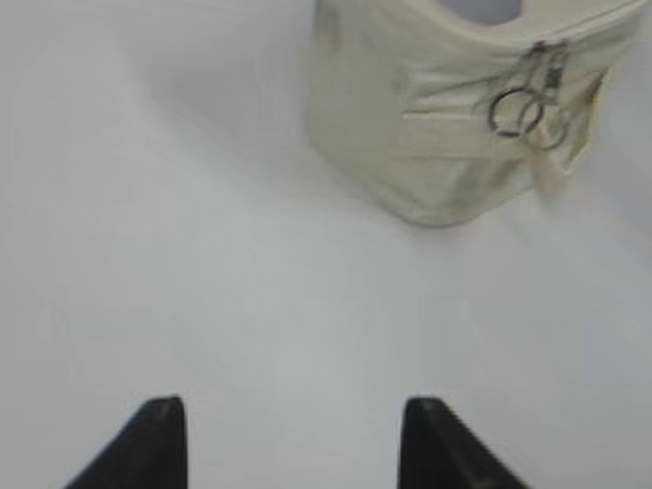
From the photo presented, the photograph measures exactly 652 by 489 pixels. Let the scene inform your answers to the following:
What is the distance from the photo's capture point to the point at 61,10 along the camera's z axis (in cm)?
50.3

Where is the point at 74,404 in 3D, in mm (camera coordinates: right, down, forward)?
(-110, 70, 340)

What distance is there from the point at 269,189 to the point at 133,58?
13.3 centimetres

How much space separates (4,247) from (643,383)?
12.24 inches

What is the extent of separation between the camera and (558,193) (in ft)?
1.377

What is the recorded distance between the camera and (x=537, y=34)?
1.059 ft

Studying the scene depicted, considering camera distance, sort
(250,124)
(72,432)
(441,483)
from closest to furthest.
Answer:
(441,483) → (72,432) → (250,124)

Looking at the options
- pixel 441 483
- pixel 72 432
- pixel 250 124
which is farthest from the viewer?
pixel 250 124

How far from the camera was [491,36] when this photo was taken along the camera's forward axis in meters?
0.326

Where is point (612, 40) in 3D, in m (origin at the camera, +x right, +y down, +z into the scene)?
(0.126, -0.090, 0.357)

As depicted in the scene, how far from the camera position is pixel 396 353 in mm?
375

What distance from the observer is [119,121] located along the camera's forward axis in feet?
1.465

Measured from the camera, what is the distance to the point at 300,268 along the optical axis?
1.311 feet

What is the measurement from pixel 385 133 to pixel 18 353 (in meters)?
0.201

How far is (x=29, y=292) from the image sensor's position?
372 millimetres

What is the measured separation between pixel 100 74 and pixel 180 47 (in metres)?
0.055

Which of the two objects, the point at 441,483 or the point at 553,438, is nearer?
the point at 441,483

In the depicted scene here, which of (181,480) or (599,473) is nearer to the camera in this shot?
(181,480)

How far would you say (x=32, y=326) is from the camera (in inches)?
14.27

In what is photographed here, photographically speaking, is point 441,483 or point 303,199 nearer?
point 441,483

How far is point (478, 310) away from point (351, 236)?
75mm

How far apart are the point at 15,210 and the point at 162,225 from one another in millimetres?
76

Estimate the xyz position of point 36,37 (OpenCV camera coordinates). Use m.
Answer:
(-0.181, -0.129, 0.482)
